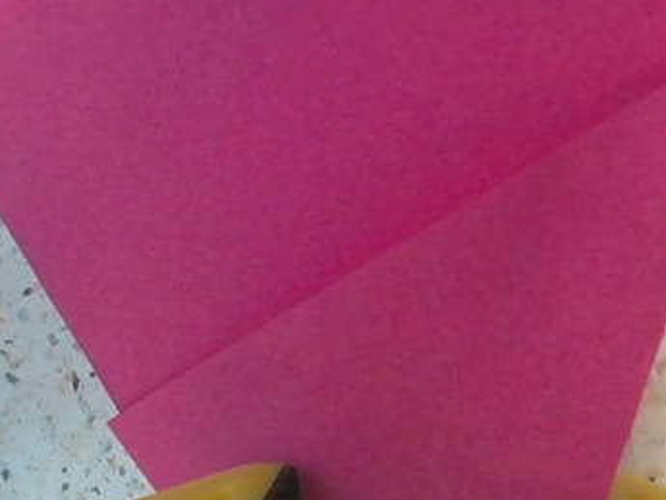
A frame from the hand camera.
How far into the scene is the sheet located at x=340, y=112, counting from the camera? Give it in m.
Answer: ~0.087 m
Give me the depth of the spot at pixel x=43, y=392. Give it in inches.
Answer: ~5.8 in
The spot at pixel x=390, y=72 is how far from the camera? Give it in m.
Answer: ~0.083 m
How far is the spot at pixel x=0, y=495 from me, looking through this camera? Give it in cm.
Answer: ~15.5 cm
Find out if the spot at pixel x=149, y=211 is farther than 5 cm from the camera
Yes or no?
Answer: yes
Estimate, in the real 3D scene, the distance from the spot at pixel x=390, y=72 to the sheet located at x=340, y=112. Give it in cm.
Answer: ~0.8 cm
